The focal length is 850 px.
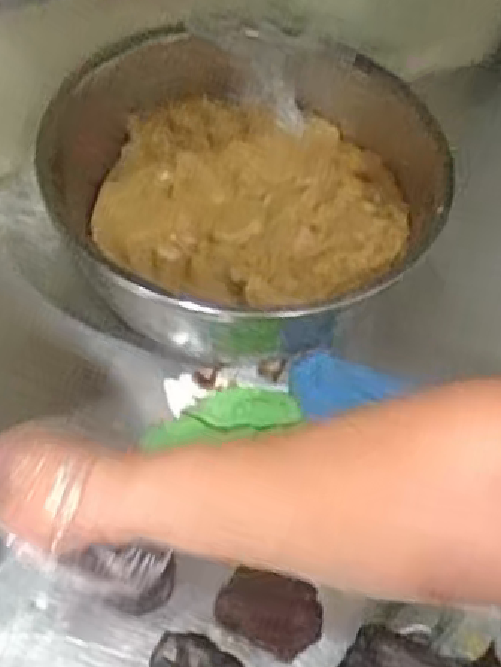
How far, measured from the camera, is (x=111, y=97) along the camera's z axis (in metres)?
0.788

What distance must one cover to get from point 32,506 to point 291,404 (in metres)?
0.248

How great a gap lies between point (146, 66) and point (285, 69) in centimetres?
13.3

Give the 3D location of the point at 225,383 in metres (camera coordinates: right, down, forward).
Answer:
(-0.021, 0.042, 0.732)

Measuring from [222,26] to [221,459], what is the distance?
1.621 ft

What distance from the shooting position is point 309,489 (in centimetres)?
40.9

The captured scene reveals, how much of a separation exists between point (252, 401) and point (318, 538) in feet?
0.946

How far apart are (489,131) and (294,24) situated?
35.5 cm

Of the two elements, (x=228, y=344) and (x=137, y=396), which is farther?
(x=137, y=396)

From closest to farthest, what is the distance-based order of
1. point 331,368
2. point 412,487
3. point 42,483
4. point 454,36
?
point 412,487, point 42,483, point 331,368, point 454,36

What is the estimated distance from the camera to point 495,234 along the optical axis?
1.189 meters

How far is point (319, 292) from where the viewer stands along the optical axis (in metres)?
0.750

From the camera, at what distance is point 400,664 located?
55.4 cm

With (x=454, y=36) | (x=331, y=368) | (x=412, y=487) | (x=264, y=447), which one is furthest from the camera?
(x=454, y=36)

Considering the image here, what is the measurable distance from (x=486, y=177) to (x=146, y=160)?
51.3 centimetres

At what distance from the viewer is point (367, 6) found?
3.237ft

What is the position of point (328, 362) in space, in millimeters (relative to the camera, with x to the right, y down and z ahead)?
(62, 23, 682)

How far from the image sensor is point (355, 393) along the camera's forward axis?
0.679 m

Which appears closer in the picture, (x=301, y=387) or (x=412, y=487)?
(x=412, y=487)

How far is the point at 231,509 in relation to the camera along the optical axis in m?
0.435

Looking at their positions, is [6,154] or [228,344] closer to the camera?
[228,344]

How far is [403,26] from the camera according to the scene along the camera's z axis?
3.340 feet

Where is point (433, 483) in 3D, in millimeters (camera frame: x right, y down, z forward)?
(79, 64, 374)
